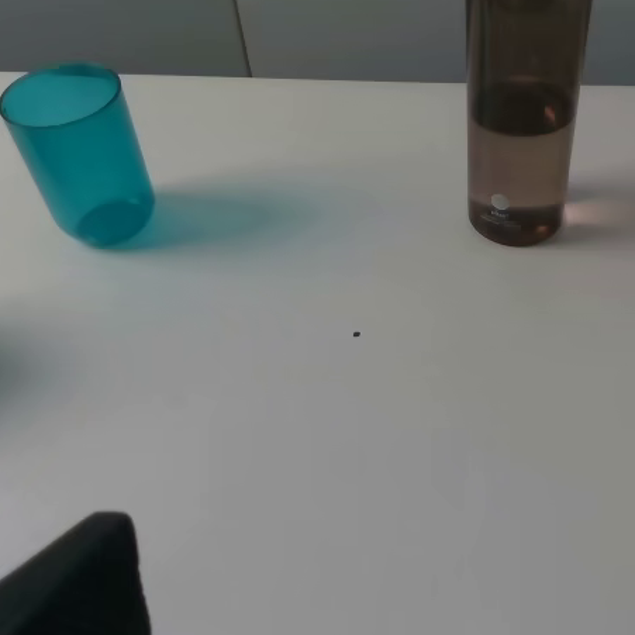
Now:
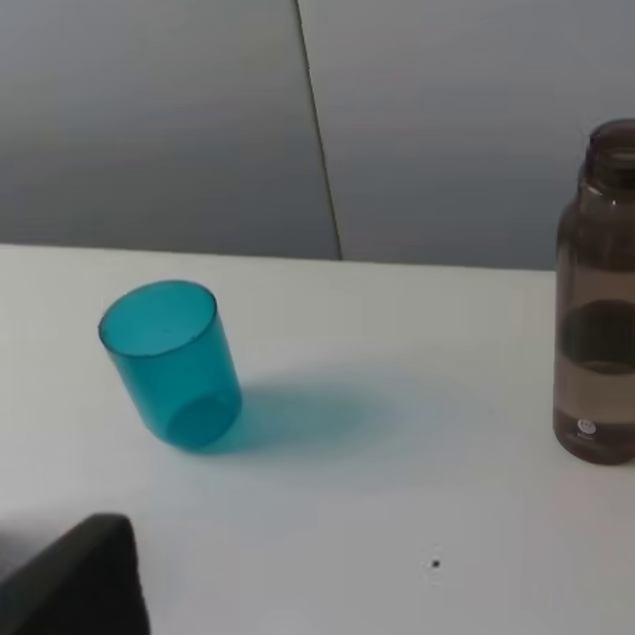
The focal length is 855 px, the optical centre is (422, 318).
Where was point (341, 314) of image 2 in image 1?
[254, 127]
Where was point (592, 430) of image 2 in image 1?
[505, 205]
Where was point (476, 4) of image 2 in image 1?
out of view
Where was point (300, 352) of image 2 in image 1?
[213, 161]
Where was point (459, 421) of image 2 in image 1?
[377, 217]
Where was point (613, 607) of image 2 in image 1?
[526, 360]
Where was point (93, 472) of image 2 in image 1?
[2, 271]
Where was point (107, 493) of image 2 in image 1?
[18, 289]
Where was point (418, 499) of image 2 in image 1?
[338, 283]
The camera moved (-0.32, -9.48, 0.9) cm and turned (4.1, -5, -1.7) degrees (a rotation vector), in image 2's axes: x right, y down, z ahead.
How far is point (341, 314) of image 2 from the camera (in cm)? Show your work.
Same point in image 1: (254, 127)
Lens distortion: small
Corrected for the turn = (254, 127) rotated by (-4.1, 5, 1.7) degrees = (337, 189)
Disparity in y = 189 - 314 = -125 px
Pixels from centre = 189 - 318 = -129 px
Depth = (focal length × move down - pixels from centre × move ahead) / disparity = (855 × (-9.48) - (-129) × 0.9) / (-125) = (-8105.4 - (-116.1)) / (-125) = -7989.3 / (-125) = 63.9 cm
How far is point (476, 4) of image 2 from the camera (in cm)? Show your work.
Same point in image 1: out of view, so can't triangulate
Estimated depth ≈ 68.3 cm
